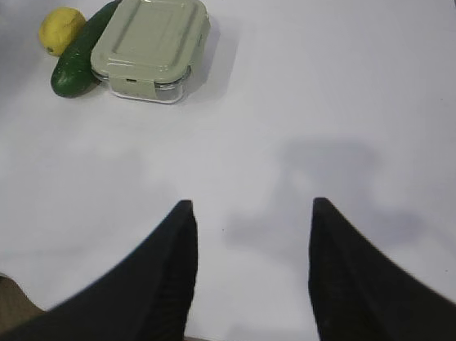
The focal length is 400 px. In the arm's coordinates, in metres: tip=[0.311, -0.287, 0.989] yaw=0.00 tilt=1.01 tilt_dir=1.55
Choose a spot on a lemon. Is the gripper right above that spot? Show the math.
Lemon: pixel (63, 23)
Where the gripper would land: (236, 338)
Gap right in the image ≈ -0.202 m
Gap up in the image ≈ 0.330 m
Image right, in the arm's axes = (cos(yaw), sin(yaw)) = (cos(0.00), sin(0.00)) = (1.000, 0.000)
Image up, in the arm's axes = (-sin(yaw), cos(yaw)) = (0.000, 1.000)
Move = gap right × image right + gap up × image up = -0.202 × (1.000, 0.000) + 0.330 × (0.000, 1.000) = (-0.202, 0.330) m
New position = tip + move = (0.311, -0.287) + (-0.202, 0.330) = (0.109, 0.043) m
Length of the move = √((-0.202)² + 0.330²) = 0.387 m
Lined up (within 0.02 m)? 0.387 ≥ 0.02, so no
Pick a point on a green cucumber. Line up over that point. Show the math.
Green cucumber: pixel (72, 77)
Where the gripper would land: (236, 338)
Gap right in the image ≈ -0.178 m
Gap up in the image ≈ 0.254 m
Image right, in the arm's axes = (cos(yaw), sin(yaw)) = (cos(0.00), sin(0.00)) = (1.000, 0.000)
Image up, in the arm's axes = (-sin(yaw), cos(yaw)) = (0.000, 1.000)
Move = gap right × image right + gap up × image up = -0.178 × (1.000, 0.000) + 0.254 × (0.000, 1.000) = (-0.178, 0.254) m
New position = tip + move = (0.311, -0.287) + (-0.178, 0.254) = (0.133, -0.033) m
Length of the move = √((-0.178)² + 0.254²) = 0.310 m
Already lined up (within 0.02 m)? 0.310 ≥ 0.02, so no
